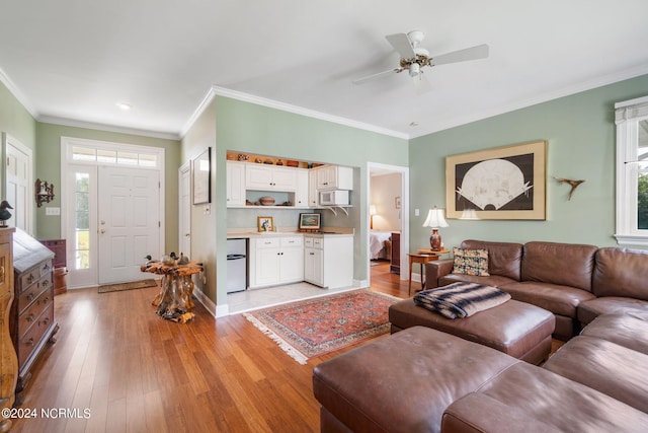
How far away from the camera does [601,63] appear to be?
2.78 meters

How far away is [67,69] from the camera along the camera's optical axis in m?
2.87

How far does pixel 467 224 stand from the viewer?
14.2 ft

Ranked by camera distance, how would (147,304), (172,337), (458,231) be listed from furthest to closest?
1. (458,231)
2. (147,304)
3. (172,337)

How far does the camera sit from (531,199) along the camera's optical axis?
3646 millimetres

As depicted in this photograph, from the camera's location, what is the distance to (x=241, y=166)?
181 inches

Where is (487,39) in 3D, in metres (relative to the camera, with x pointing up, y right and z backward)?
(1.46, 1.35, -2.37)

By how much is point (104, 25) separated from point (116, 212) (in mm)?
3393

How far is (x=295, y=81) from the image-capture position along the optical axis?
10.2 feet

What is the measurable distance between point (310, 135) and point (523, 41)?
2500 mm

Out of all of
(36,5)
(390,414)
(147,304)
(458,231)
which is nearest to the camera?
(390,414)

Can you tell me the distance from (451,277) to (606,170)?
1980 mm

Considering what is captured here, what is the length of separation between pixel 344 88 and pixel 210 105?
164 centimetres

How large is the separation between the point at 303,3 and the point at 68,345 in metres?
3.44

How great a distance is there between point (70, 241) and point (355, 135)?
473cm

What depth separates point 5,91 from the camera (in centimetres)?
306

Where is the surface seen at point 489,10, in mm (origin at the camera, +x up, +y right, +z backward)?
(1453, 1170, -2033)

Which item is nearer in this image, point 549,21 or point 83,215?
point 549,21

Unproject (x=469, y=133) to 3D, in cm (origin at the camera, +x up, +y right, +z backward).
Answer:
(124, 217, -429)

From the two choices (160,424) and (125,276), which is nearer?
(160,424)

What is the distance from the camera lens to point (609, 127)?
3066 mm

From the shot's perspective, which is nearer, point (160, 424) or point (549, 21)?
point (160, 424)

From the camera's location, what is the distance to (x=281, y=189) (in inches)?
197
